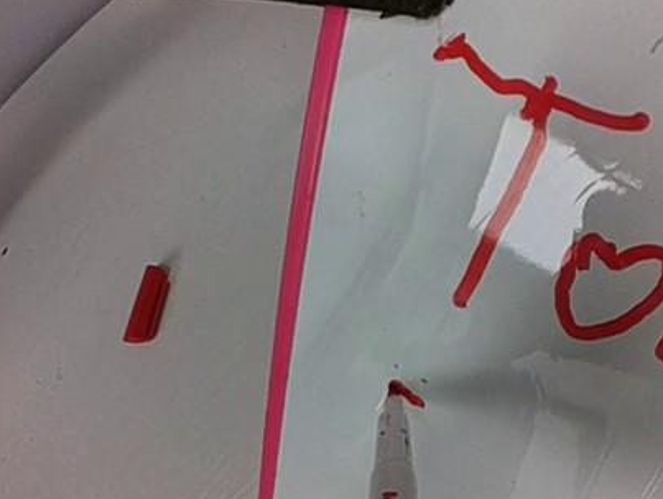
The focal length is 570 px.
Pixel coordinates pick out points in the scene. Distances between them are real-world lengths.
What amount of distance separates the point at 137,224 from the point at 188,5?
19.4cm

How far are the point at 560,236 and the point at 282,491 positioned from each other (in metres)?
0.136

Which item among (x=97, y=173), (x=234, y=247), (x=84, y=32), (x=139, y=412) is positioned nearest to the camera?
(x=139, y=412)

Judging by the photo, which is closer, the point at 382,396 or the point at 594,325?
the point at 594,325

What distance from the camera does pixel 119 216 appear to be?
333 mm

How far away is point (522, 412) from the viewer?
13.1 centimetres

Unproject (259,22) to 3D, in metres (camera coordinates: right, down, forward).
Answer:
(-0.054, -0.161, 0.380)

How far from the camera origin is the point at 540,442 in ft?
0.425

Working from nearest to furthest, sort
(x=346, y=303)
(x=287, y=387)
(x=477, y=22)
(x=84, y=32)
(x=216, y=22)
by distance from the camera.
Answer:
(x=477, y=22) < (x=346, y=303) < (x=287, y=387) < (x=216, y=22) < (x=84, y=32)

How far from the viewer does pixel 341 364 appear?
0.158 metres

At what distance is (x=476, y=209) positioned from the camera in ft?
0.406

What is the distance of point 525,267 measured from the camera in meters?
0.121

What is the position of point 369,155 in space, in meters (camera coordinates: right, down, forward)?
(0.009, -0.023, 0.135)

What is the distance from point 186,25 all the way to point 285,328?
31.9 centimetres

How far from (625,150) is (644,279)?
0.027 meters

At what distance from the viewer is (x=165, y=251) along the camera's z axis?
0.313m

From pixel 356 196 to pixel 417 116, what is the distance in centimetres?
2.6

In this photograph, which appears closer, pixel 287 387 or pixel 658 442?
pixel 658 442

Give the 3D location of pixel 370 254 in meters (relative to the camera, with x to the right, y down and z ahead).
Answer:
(0.010, 0.001, 0.143)

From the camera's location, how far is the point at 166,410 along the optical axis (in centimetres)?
27.2

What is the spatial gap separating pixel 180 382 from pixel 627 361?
0.729 ft

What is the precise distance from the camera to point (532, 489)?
135mm
